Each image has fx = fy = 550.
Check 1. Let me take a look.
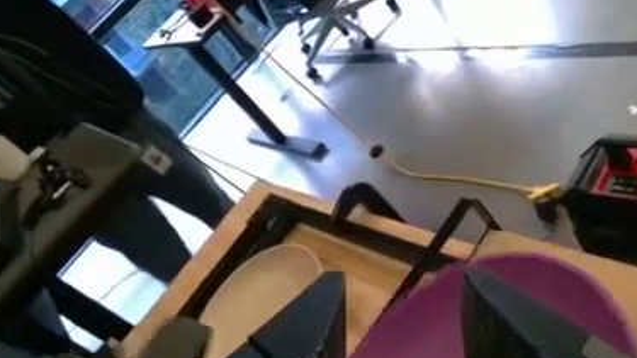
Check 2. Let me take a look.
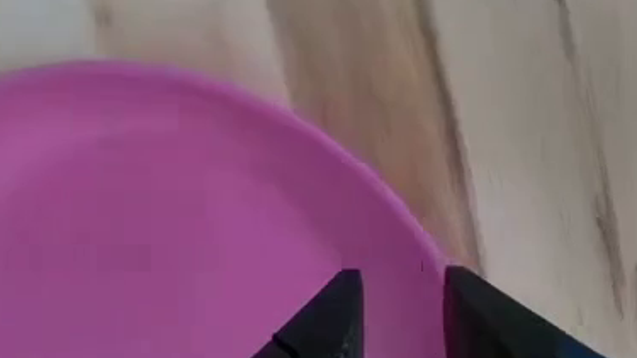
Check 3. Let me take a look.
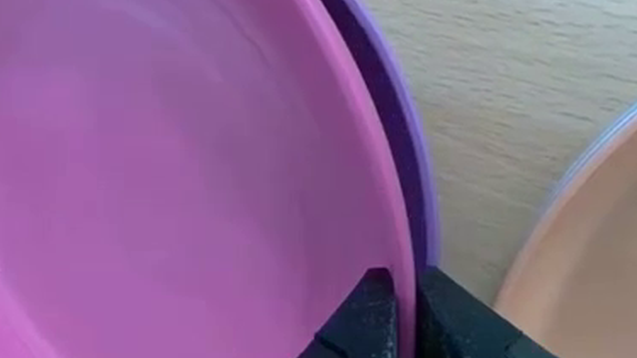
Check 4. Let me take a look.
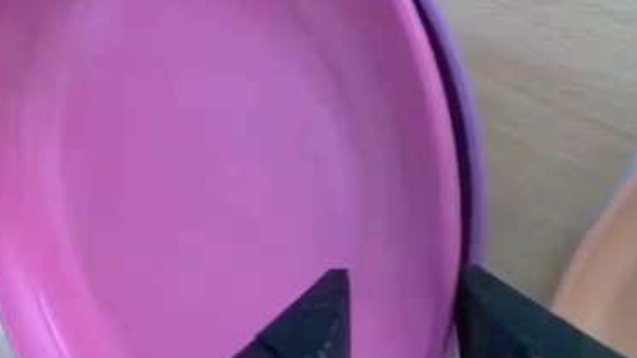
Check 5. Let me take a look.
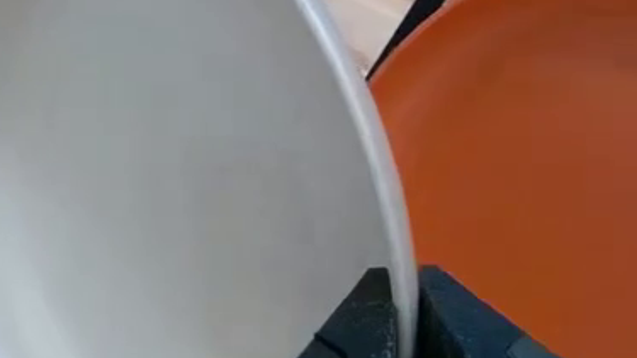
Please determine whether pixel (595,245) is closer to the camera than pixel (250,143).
No.
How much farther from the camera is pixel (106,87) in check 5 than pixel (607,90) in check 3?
0.03m.
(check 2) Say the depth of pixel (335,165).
0.15m.
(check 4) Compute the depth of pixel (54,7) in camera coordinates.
0.19m.
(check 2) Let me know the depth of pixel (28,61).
0.17m.
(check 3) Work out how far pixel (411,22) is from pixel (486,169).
0.04m.
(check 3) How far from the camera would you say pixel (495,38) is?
0.14m.
